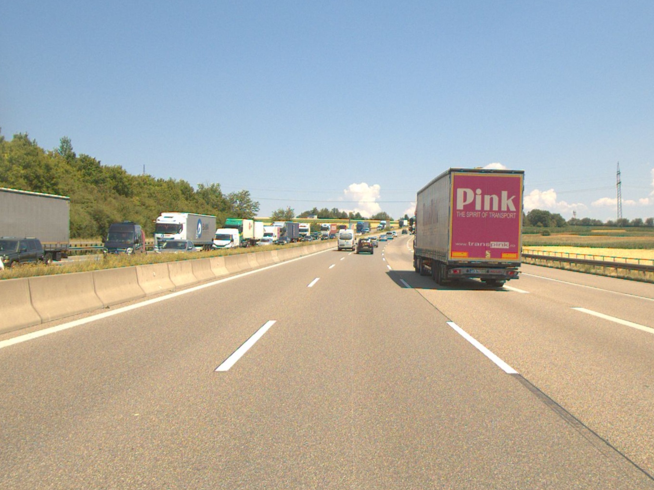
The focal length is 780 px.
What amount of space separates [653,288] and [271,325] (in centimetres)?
1914

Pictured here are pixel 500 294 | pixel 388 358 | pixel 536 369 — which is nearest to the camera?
pixel 536 369

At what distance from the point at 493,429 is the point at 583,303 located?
50.2 feet

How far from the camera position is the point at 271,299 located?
835 inches

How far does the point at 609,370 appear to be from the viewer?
9.71 meters

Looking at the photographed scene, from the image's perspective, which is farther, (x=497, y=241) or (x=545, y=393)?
(x=497, y=241)

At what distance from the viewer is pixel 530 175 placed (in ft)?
82.2

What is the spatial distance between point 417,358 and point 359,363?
895 millimetres

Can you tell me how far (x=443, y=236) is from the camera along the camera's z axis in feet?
92.6

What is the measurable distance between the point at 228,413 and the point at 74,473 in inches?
77.3

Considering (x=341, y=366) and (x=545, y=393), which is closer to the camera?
(x=545, y=393)

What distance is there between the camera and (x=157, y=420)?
22.6 feet

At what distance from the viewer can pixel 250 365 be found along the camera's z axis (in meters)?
9.81

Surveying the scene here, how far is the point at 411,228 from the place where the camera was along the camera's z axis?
4106 cm

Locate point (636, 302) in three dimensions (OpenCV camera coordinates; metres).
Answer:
(8.80, 1.55, 21.67)

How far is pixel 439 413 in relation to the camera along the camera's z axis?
713 centimetres

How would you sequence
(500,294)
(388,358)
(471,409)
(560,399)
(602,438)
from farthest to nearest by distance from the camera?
(500,294) → (388,358) → (560,399) → (471,409) → (602,438)

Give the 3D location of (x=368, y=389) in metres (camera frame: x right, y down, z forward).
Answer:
(0.45, 1.48, 8.33)

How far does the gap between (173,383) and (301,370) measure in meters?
1.67

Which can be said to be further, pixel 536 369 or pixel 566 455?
pixel 536 369

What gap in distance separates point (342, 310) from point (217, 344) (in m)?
6.46

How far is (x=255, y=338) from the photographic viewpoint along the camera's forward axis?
12.7 m

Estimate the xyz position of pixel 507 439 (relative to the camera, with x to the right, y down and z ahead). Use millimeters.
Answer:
(1448, 1489, 6173)
